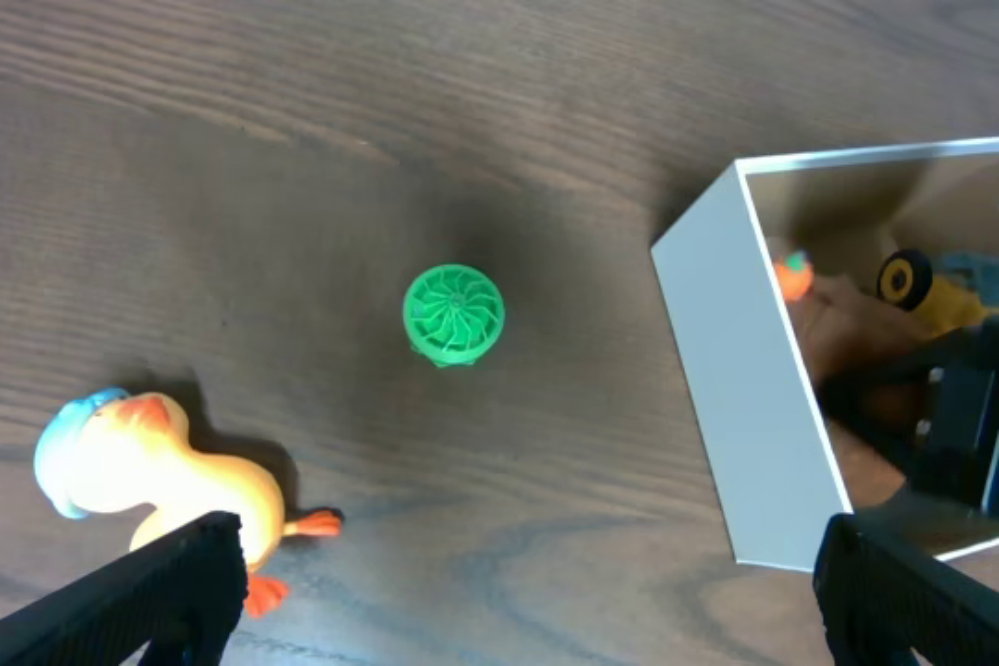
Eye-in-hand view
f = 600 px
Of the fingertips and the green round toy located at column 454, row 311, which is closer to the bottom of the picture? The fingertips are nearer the bottom of the picture than the green round toy located at column 454, row 311.
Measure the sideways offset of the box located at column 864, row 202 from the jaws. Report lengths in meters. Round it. Roughly 0.19 meters right.
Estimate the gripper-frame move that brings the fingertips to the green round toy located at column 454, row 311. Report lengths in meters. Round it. Move 0.03 meters left, 0.05 meters down and 0.20 meters forward.
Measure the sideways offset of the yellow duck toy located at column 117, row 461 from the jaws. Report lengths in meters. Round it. Roughly 0.16 meters left.
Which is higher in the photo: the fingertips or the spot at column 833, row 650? The fingertips are higher in the photo.
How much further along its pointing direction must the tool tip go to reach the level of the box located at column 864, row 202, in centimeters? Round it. About 27 centimeters along the axis.
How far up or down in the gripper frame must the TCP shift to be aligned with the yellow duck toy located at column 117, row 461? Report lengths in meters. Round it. For the arm to point straight at the yellow duck toy located at column 117, row 461, its up/down shift in the gripper frame is 0.08 meters down.
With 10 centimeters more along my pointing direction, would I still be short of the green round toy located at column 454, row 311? Yes.
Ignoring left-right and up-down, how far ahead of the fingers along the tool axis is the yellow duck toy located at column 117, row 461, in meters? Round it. Roughly 0.12 meters ahead of the tips.
